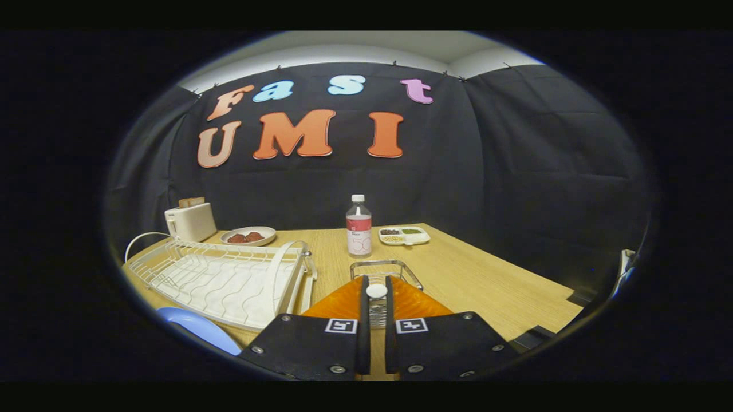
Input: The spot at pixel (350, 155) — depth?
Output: 706 millimeters
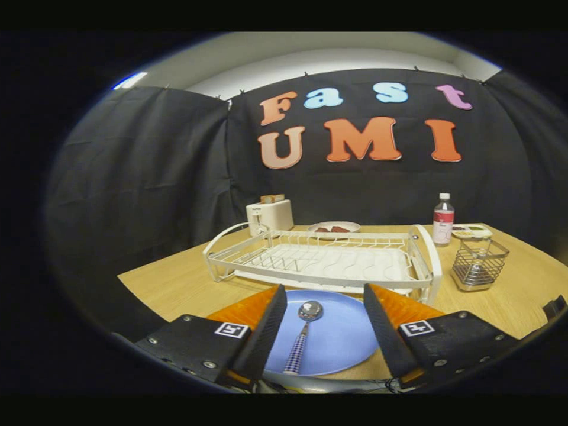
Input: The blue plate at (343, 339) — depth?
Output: 182 millimeters
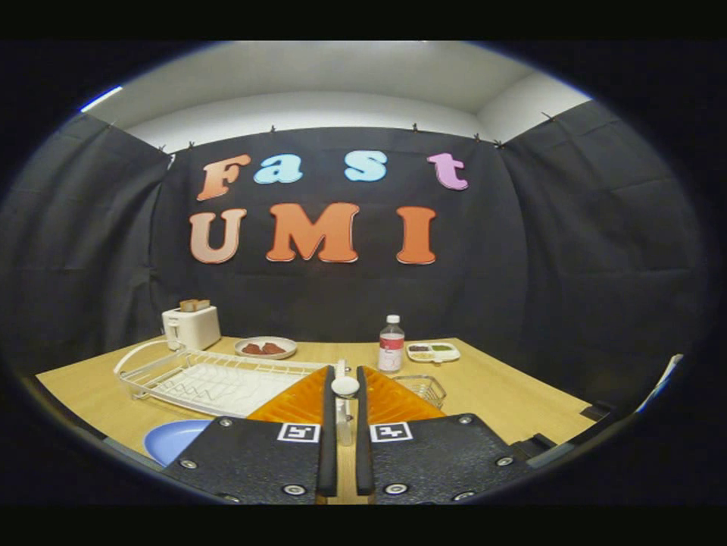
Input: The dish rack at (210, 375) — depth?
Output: 474 millimeters
